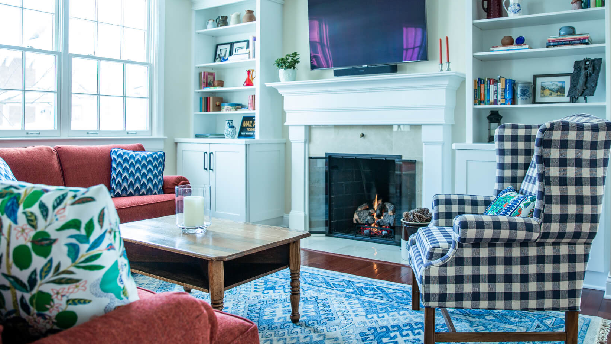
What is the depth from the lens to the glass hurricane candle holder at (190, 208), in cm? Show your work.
Opposite edges: (192, 184), (192, 233)
Actual size across the view: about 24.0 cm
Apparent size = 233 - 184 = 49 px
Focal length: about 470 px
Distance from the camera = focal length * actual size / apparent size = 470 * 24.0 / 49 = 230.2 cm
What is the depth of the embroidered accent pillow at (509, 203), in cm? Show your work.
Opposite edges: (484, 212), (532, 215)
Actual size across the view: about 22.5 cm
Apparent size = sqrt((532 - 484)^2 + (215 - 212)^2) = 48 px
Distance from the camera = focal length * actual size / apparent size = 470 * 22.5 / 48 = 220.3 cm
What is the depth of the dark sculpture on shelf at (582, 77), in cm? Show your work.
Opposite edges: (584, 58), (575, 100)
Actual size across the view: about 29.1 cm
Apparent size = sqrt((584 - 575)^2 + (100 - 58)^2) = 43 px
Distance from the camera = focal length * actual size / apparent size = 470 * 29.1 / 43 = 318.1 cm
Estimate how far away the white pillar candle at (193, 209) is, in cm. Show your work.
Opposite edges: (193, 195), (193, 227)
Actual size across the view: about 15.4 cm
Apparent size = 227 - 195 = 32 px
Distance from the camera = focal length * actual size / apparent size = 470 * 15.4 / 32 = 226.2 cm
